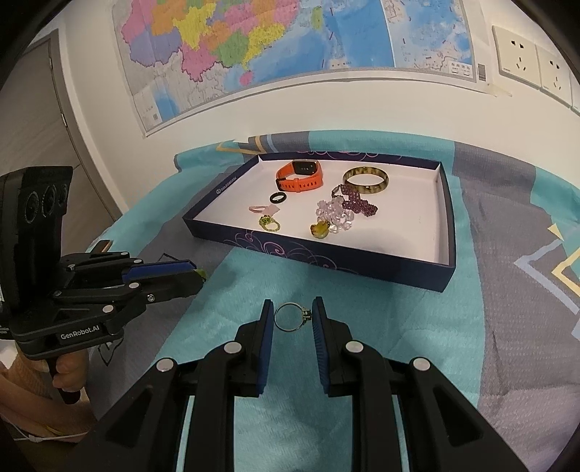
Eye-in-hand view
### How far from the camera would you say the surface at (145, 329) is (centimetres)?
18.4

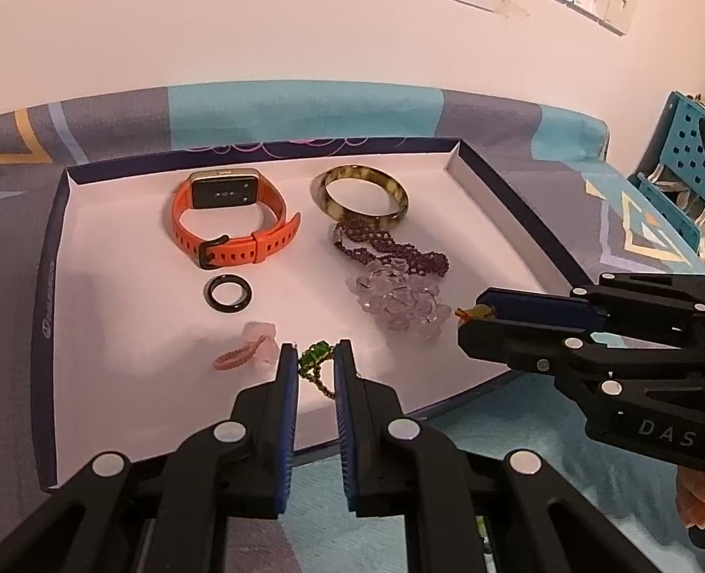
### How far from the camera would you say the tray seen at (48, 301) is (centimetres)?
13.8

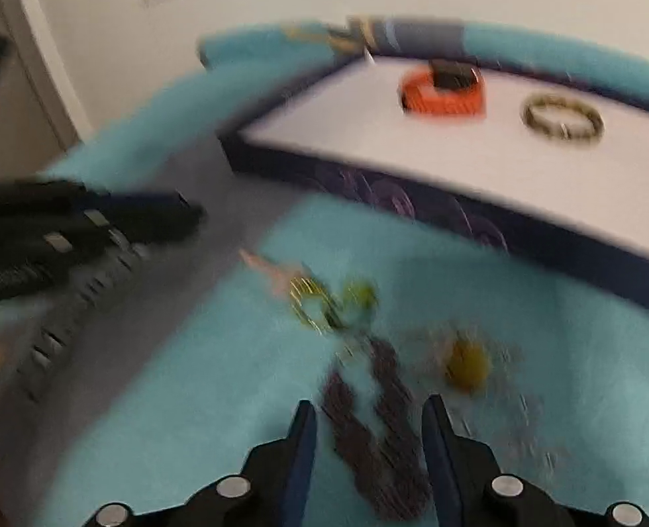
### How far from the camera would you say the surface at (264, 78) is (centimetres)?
44.5

